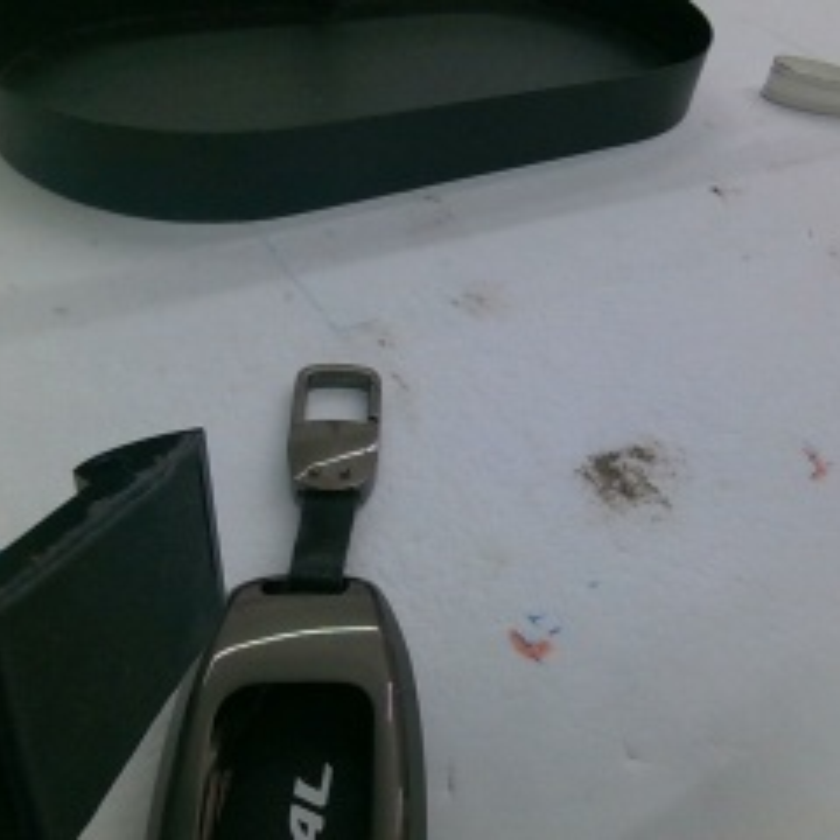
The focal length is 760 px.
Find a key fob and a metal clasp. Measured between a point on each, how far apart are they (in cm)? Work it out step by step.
Key fob: at (295, 750), depth ≈ 12.7 cm
Metal clasp: at (330, 446), depth ≈ 17.7 cm
Difference across the image ≈ 5.0 cm
Depth difference = 17.7 − 12.7 = 5.0 cm
Total distance = √(difference across the image² + depth difference²) = √(5.0² + 5.0²) = 7.1 cm
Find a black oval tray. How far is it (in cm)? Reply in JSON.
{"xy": [145, 85], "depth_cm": 28.6}
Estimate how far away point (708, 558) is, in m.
0.182
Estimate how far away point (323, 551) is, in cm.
15.3
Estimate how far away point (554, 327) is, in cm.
23.0
